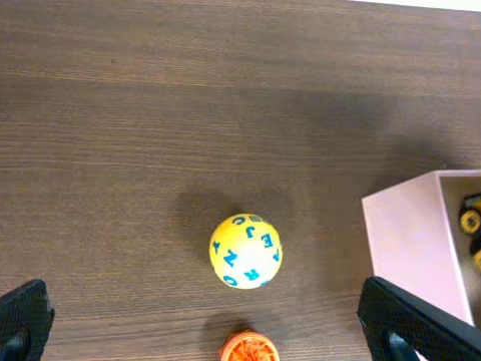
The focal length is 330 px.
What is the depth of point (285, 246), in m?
0.342
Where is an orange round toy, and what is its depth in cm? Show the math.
Location: (249, 346)
Opposite edges: (224, 345), (274, 345)
Span in the image = 274 - 224 = 50 px
True span ≈ 4.4 cm
Distance = focal length × true span / span in the image = 330 × 4.4 / 50 = 29.0 cm
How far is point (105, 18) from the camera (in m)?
0.392
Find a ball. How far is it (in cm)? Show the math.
Location: (246, 252)
Opposite edges: (235, 216), (256, 287)
Span in the image = √((256 - 235)² + (287 - 216)²) = 74 px
True span ≈ 6.3 cm
Distance = focal length × true span / span in the image = 330 × 6.3 / 74 = 28.1 cm
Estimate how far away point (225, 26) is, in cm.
41.2
